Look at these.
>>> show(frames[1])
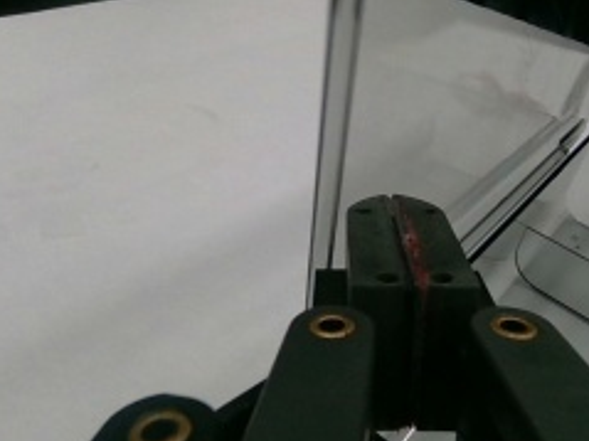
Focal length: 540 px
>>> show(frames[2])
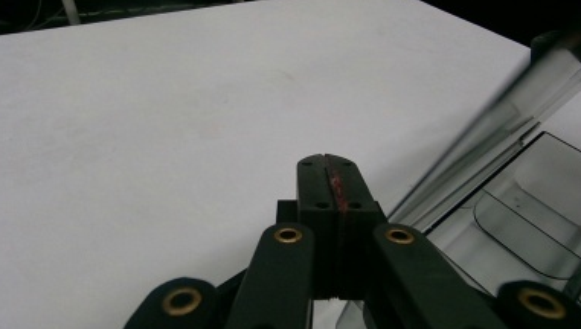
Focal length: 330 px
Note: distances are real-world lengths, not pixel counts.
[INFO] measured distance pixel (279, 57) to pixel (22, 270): 26.1 centimetres
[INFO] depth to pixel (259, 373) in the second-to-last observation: 17.1 centimetres
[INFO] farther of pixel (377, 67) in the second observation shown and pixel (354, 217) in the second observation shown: Pixel (377, 67) in the second observation shown
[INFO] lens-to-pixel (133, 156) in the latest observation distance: 21.2 centimetres
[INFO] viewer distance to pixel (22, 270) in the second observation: 15.4 centimetres
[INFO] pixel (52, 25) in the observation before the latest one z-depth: 35.1 centimetres
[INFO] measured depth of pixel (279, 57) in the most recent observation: 32.8 centimetres
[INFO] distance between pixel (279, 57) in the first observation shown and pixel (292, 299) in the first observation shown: 20.6 centimetres
